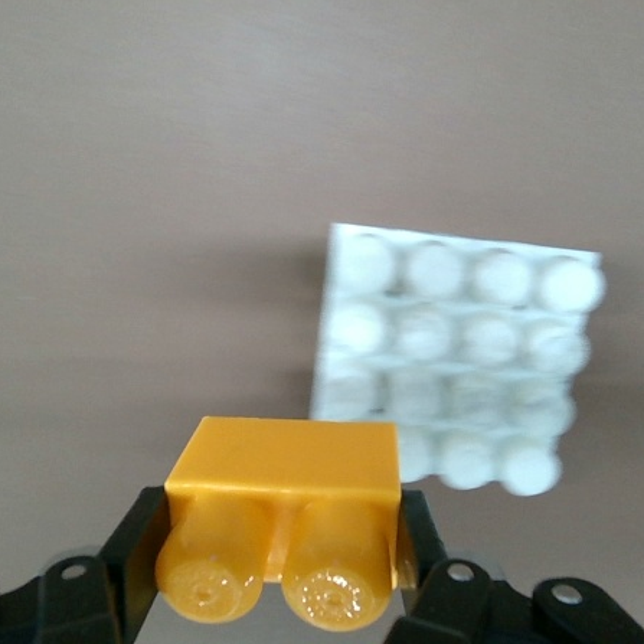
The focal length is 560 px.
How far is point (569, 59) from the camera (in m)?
0.250
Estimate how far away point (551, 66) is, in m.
0.251
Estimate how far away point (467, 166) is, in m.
0.263
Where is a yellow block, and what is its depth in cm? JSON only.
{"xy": [290, 503], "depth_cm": 14.4}
